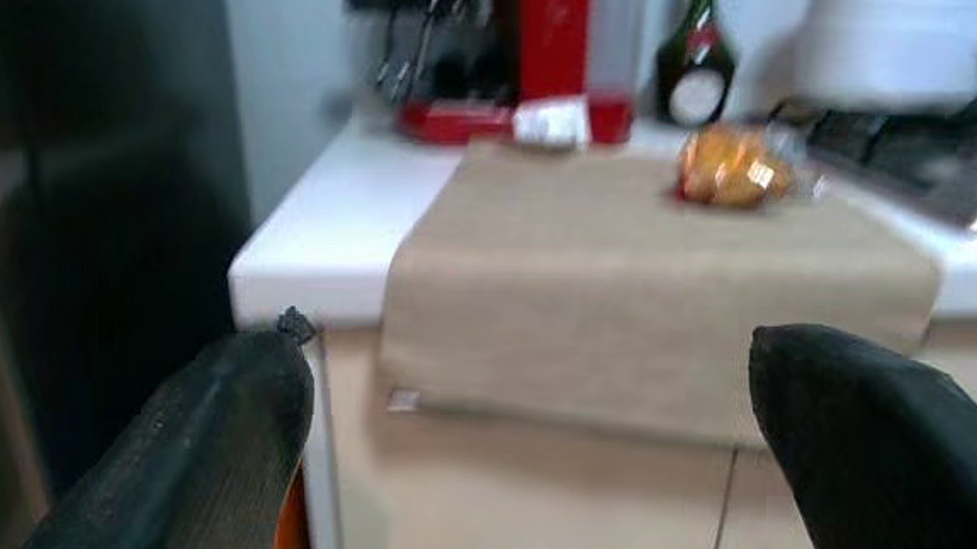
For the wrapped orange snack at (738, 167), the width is 8 centimetres.
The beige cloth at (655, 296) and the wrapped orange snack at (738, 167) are 14 centimetres apart.
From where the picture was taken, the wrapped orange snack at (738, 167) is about 49 centimetres away.
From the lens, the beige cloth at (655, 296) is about 41 centimetres away.
